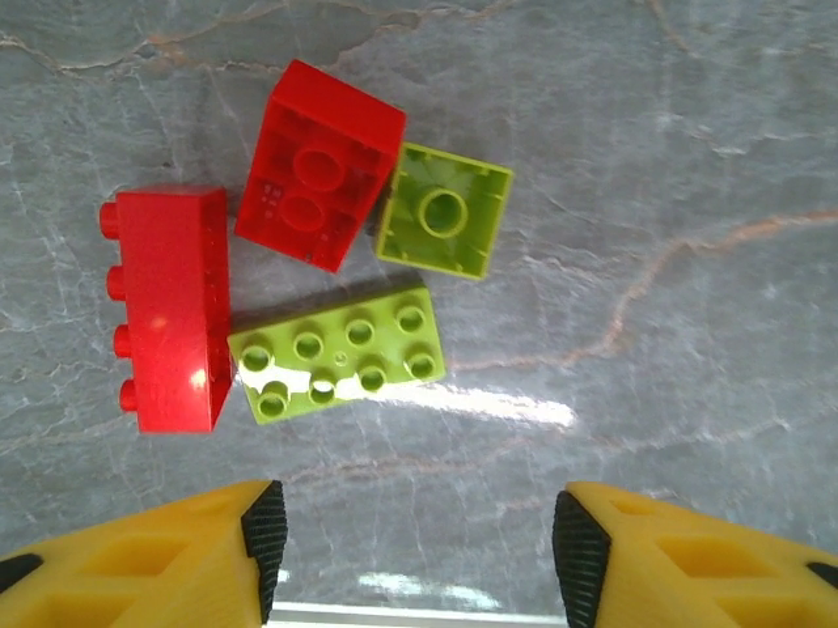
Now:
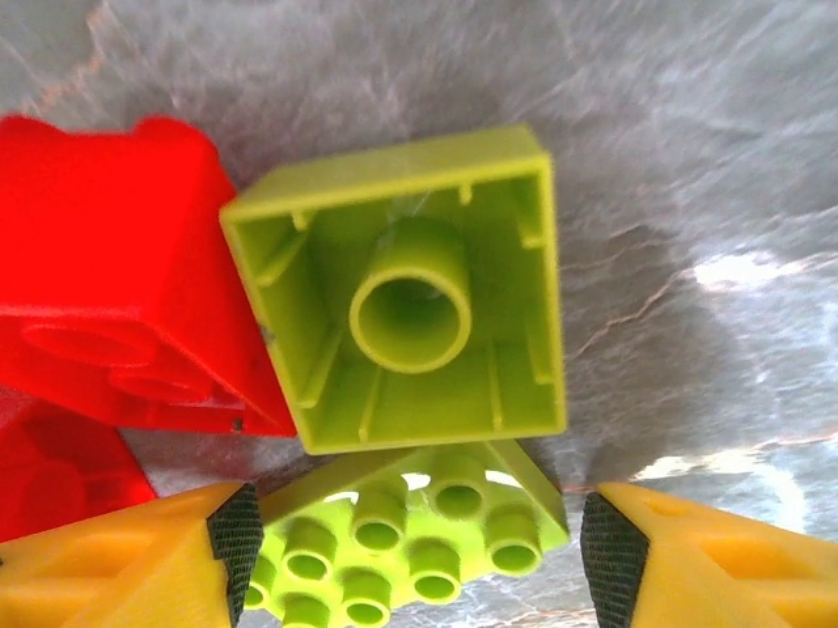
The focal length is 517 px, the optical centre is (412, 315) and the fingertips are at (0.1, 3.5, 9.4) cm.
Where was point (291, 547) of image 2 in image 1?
[300, 332]
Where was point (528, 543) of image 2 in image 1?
[433, 360]
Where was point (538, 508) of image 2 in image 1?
[438, 348]
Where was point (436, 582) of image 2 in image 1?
[375, 377]
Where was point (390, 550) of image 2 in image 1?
[366, 343]
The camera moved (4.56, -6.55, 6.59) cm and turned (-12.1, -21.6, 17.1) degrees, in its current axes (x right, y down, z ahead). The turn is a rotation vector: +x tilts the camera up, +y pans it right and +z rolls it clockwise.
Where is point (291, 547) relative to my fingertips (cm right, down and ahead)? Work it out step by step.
Match in image 1: (300, 332)
Lens distortion: small
Without the rotation = (300, 332) rotated by (12.1, 21.6, -17.1) degrees = (488, 226)
Shift in y = 226 - 547 = -321 px
Pixels from centre = 226 - 315 = -89 px
Depth = (focal length · move down - pixels from centre · move ahead) / shift = (517 · (-6.55) - (-89) · 6.59) / (-321) = (-3386.35 - (-586.51)) / (-321) = -2799.84 / (-321) = 8.7 cm
Right of the camera = (x - centre x) · depth / focal length = (291 - 412) · 8.7 / 517 = -2.0 cm
Down from the camera = (y - centre y) · depth / focal length = (547 - 315) · 8.7 / 517 = 3.9 cm
From the fingertips = (right, down, depth) - fingertips = (-2.0, 3.9, 8.7) - (0.1, 3.5, 9.4) = (-2.1, 0.4, -0.7) cm
Between the fingers? maybe
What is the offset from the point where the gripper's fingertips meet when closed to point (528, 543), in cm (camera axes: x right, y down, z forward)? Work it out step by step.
Match in image 1: (433, 360)
Lens distortion: small
Without the rotation = (433, 360) rotated by (12.1, 21.6, -17.1) degrees = (637, 209)
Shift in y = 209 - 543 = -334 px
Pixels from centre = 209 - 315 = -106 px
Depth = (focal length · move down - pixels from centre · move ahead) / shift = (517 · (-6.55) - (-106) · 6.59) / (-334) = (-3386.35 - (-698.54)) / (-334) = -2687.81 / (-334) = 8.0 cm
Right of the camera = (x - centre x) · depth / focal length = (528 - 412) · 8.0 / 517 = 1.8 cm
Down from the camera = (y - centre y) · depth / focal length = (543 - 315) · 8.0 / 517 = 3.5 cm
From the fingertips = (right, down, depth) - fingertips = (1.8, 3.5, 8.0) - (0.1, 3.5, 9.4) = (1.7, 0.0, -1.4) cm
Between the fingers? yes
